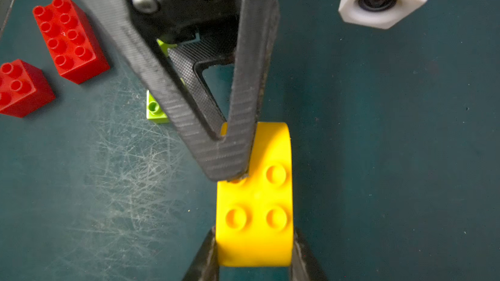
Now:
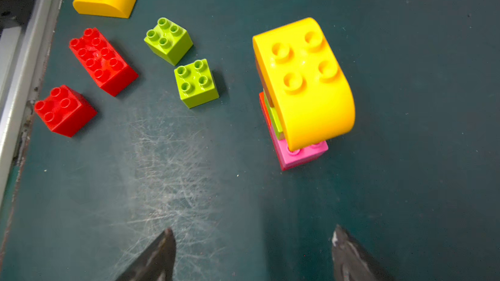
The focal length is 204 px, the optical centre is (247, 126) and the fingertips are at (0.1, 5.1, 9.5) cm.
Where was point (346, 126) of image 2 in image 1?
[283, 261]
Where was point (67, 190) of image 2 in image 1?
[8, 177]
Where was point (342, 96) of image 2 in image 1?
[283, 243]
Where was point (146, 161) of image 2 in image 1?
[99, 168]
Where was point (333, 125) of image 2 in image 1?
[269, 259]
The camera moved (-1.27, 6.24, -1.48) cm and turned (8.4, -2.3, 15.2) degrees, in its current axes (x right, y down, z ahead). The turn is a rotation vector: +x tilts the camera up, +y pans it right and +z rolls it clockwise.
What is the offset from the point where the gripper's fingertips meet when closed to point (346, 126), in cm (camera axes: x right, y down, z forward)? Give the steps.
In image 1: (283, 261)
Lens distortion: small
With the camera's turn undone = (283, 261) rotated by (-8.4, 2.3, -15.2) degrees = (339, 293)
Disparity in y = 293 - 126 = 167 px
Pixels from centre = 293 - 126 = 167 px
Depth = (focal length * move down - pixels from centre * move ahead) / disparity = (204 * 6.24 - 167 * (-1.48)) / 167 = (1272.96 - (-247.16)) / 167 = 1520.12 / 167 = 9.1 cm
Right of the camera = (x - centre x) * depth / focal length = (346 - 247) * 9.1 / 204 = 4.4 cm
Down from the camera = (y - centre y) * depth / focal length = (126 - 126) * 9.1 / 204 = 0.0 cm
Offset = (right, down, depth) - fingertips = (4.4, 0.0, 9.1) - (0.1, 5.1, 9.5) = (4.3, -5.1, -0.4) cm
Between the fingers? no
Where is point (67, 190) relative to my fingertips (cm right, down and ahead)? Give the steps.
In image 1: (8, 177)
Lens distortion: small
With the camera's turn undone = (8, 177) rotated by (-8.4, 2.3, -15.2) degrees = (36, 270)
Disparity in y = 270 - 190 = 80 px
Pixels from centre = 270 - 126 = 144 px
Depth = (focal length * move down - pixels from centre * move ahead) / disparity = (204 * 6.24 - 144 * (-1.48)) / 80 = (1272.96 - (-213.12)) / 80 = 1486.08 / 80 = 18.6 cm
Right of the camera ≈ -16.5 cm
Down from the camera ≈ 5.5 cm
Offset = (right, down, depth) - fingertips = (-16.5, 5.5, 18.6) - (0.1, 5.1, 9.5) = (-16.6, 0.4, 9.1) cm
Between the fingers? no
